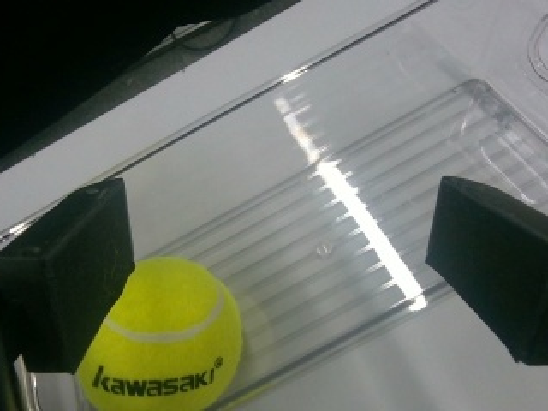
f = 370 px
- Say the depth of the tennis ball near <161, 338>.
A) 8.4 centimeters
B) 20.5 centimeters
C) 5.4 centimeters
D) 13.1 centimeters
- D) 13.1 centimeters
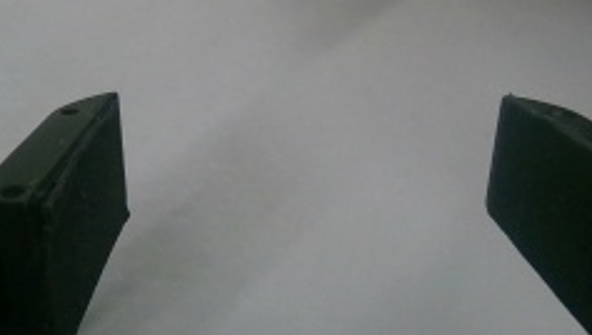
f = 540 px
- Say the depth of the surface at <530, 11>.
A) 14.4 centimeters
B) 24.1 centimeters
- B) 24.1 centimeters
